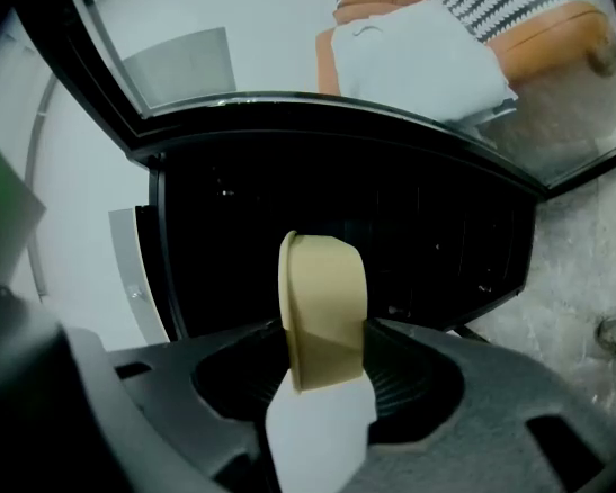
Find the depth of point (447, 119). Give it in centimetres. 16.4
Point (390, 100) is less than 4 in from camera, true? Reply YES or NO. NO
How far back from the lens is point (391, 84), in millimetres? 189
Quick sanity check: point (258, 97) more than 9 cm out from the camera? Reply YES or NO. YES
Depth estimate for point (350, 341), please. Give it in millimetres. 89
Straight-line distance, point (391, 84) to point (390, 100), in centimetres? 2.9
